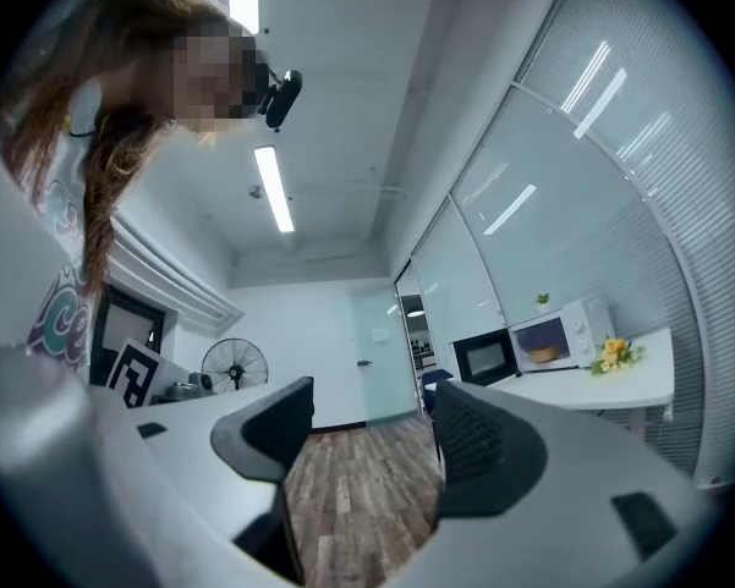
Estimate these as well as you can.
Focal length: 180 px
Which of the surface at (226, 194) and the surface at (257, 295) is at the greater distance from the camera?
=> surface at (257, 295)
